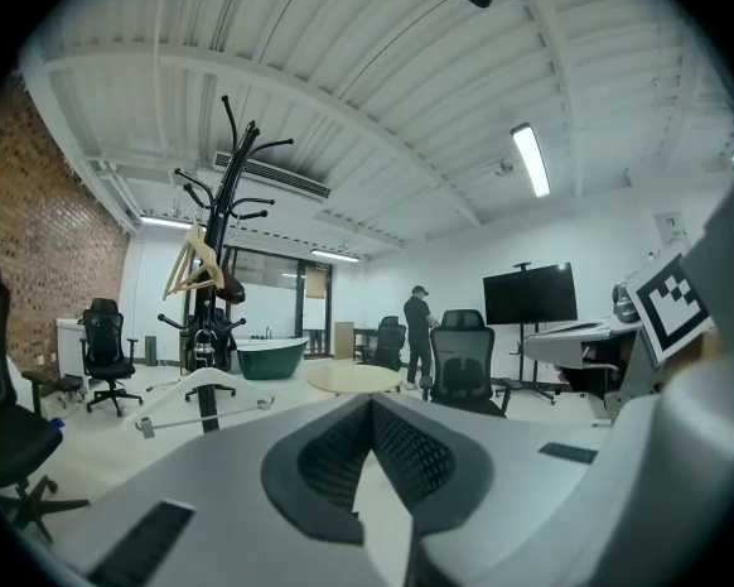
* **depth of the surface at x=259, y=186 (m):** 2.6
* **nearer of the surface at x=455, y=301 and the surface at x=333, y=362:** surface at x=455, y=301
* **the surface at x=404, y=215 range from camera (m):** 4.4
